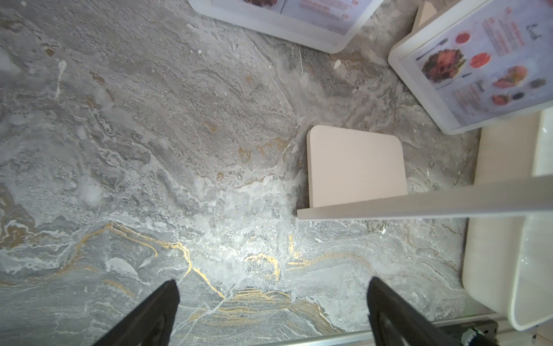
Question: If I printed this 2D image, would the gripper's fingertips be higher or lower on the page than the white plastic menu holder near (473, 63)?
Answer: lower

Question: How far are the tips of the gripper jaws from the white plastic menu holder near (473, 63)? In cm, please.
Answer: 31.0

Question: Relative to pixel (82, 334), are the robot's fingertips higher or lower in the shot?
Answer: higher

